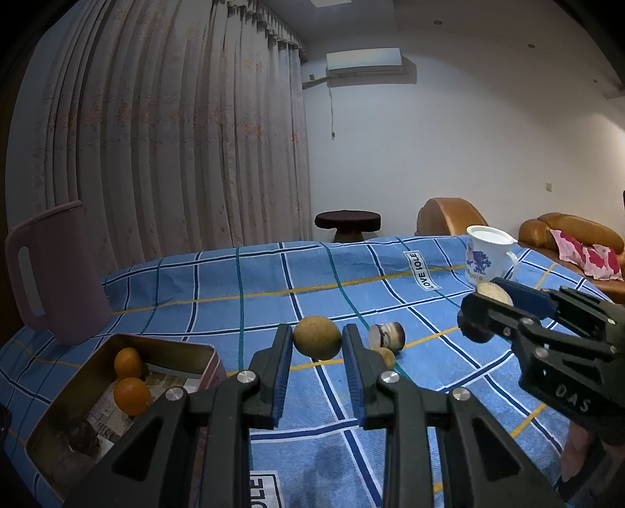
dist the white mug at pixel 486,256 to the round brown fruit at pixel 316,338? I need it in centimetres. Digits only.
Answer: 37.2
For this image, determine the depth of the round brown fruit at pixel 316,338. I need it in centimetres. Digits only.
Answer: 12.0
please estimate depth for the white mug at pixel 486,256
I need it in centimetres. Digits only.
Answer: 33.8
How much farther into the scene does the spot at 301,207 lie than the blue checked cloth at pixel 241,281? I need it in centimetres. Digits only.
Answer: 207.1
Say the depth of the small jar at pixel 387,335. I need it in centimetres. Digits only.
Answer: 23.1
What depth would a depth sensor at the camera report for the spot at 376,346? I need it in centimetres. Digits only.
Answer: 23.4
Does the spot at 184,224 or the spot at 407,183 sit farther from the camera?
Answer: spot at 407,183
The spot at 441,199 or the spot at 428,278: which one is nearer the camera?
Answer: spot at 428,278
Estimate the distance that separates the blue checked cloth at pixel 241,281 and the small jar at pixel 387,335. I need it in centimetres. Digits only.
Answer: 24.5
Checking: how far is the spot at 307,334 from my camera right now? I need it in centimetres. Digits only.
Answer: 12.0
